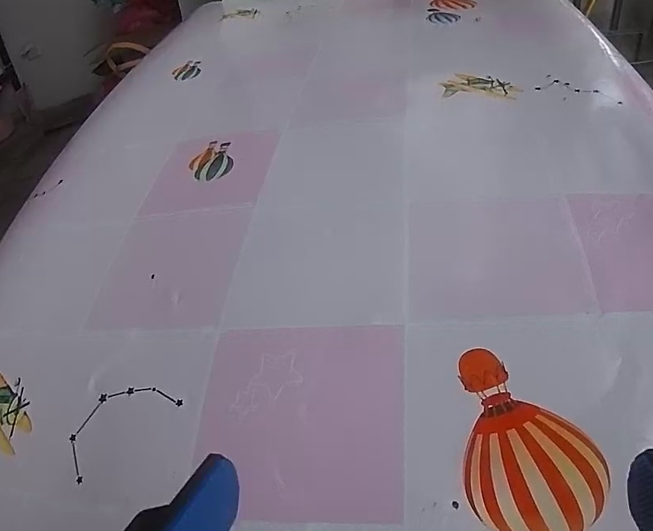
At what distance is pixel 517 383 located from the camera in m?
0.202

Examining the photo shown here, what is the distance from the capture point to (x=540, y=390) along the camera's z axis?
0.647 feet

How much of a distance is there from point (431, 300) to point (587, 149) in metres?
0.180

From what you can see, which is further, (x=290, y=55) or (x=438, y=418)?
(x=290, y=55)

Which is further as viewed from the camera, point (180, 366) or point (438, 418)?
point (180, 366)

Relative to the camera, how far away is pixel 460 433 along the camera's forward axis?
19.2 centimetres

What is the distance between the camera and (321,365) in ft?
0.750

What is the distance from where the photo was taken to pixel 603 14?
4.486 ft

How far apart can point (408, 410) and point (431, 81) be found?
0.311m

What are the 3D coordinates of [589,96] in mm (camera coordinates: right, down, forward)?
(217, -154, 366)

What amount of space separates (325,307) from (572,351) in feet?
0.409

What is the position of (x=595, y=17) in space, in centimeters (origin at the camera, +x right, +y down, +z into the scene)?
(87.3, -90.9, 138.1)

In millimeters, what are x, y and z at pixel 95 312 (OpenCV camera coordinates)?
(-145, 25, 281)

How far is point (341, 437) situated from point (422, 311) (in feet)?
0.249

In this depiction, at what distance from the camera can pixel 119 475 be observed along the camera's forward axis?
0.674ft

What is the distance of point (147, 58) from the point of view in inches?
23.30

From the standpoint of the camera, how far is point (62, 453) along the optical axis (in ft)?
0.716

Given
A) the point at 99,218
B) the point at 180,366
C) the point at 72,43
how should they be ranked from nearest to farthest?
1. the point at 180,366
2. the point at 99,218
3. the point at 72,43

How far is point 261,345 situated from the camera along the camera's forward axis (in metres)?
0.243

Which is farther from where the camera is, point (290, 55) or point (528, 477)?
point (290, 55)

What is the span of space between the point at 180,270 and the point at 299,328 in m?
0.094

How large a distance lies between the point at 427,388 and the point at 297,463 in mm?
66

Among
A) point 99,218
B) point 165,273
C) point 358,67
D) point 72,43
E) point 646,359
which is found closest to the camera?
point 646,359
